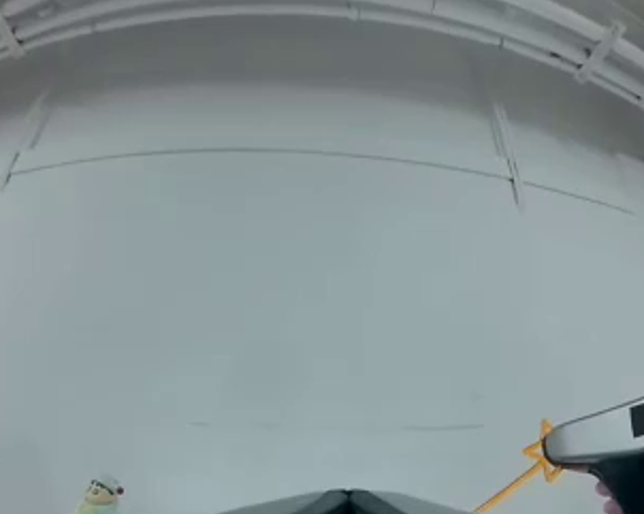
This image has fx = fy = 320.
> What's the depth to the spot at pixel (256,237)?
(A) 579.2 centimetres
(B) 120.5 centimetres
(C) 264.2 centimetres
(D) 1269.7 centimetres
(B)
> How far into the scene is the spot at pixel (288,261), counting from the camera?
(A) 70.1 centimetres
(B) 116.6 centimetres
(B)
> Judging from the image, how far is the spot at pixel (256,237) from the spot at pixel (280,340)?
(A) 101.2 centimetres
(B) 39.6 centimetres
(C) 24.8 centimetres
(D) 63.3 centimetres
(B)
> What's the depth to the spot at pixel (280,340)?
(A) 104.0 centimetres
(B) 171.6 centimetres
(A)
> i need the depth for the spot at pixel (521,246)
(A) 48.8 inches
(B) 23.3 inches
(A)
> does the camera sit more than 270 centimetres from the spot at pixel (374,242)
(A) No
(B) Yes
(A)
